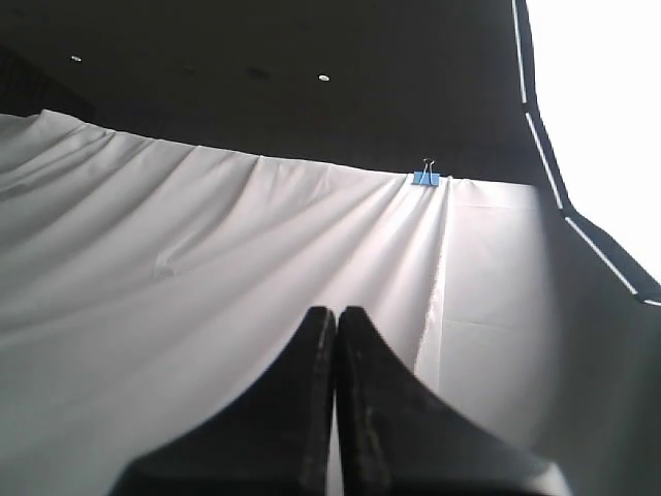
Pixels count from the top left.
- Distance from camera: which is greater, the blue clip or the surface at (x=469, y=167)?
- The surface at (x=469, y=167).
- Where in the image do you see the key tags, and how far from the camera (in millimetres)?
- I can't tell, because I don't see any key tags.
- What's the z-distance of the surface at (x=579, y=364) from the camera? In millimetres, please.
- About 860 mm.
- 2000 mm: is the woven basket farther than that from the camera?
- I can't tell, because I don't see any woven basket.
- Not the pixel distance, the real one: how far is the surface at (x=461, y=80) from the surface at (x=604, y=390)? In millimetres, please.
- About 1553 mm.
